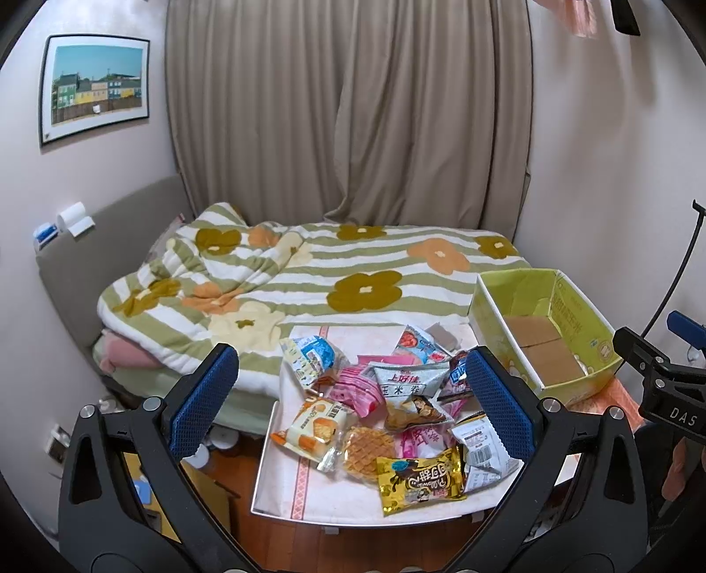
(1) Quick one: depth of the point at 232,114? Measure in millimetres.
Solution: 1275 millimetres
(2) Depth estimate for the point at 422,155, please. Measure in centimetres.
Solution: 137.4 centimetres
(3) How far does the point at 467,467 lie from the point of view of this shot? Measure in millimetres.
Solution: 274 millimetres
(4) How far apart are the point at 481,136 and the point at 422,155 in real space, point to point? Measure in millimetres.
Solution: 392 millimetres
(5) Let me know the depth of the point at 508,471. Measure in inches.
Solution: 10.2 inches
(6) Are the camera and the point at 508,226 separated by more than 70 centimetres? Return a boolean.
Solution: true
